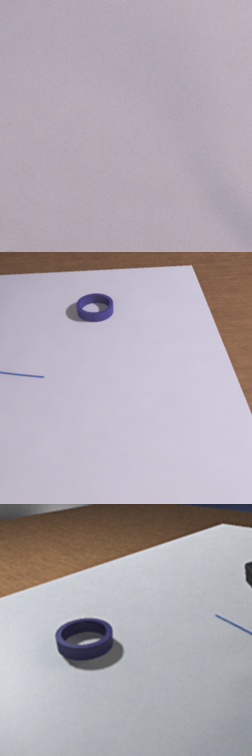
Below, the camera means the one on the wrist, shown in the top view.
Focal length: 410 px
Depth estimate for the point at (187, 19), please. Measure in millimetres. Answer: Roughly 136 mm.
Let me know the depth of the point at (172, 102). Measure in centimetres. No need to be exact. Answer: About 14 cm from the camera.
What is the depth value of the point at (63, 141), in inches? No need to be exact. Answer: 6 in or so.
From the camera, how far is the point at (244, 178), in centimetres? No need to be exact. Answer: It's 14 cm away.
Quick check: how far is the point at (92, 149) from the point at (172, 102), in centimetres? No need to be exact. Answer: Roughly 3 cm in a straight line.
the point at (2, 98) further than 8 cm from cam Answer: yes
